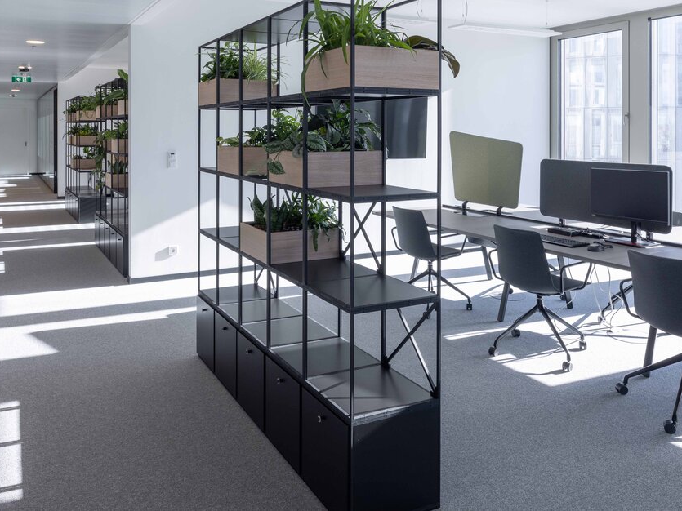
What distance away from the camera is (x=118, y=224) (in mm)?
7034

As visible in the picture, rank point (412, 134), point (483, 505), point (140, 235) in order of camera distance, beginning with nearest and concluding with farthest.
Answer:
point (483, 505)
point (140, 235)
point (412, 134)

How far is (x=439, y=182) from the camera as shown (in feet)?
8.19

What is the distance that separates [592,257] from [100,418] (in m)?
2.81

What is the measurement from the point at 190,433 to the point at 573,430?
1.79 m

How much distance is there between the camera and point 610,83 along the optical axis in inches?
323

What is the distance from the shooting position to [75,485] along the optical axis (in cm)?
274

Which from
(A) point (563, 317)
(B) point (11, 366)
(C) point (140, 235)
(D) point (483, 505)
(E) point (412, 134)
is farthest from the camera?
(E) point (412, 134)

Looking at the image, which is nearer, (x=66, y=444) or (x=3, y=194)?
(x=66, y=444)

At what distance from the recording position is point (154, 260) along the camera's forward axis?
6612mm

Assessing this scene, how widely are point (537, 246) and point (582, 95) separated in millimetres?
4973

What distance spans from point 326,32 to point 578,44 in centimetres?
684

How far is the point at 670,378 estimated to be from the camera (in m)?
3.96

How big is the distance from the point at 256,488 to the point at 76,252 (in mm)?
6149

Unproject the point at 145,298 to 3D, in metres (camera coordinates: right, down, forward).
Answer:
(-1.67, 0.37, 5.94)

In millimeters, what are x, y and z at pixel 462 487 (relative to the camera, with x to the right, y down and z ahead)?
(476, 910, 2732)

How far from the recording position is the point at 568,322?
466 cm

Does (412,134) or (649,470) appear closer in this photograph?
(649,470)

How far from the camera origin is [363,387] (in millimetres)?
2704

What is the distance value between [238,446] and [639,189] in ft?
9.64

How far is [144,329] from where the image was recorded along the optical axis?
16.4ft

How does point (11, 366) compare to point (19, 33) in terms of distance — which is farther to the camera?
point (19, 33)

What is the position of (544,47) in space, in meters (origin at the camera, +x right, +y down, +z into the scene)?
(2.53, -2.59, 8.70)
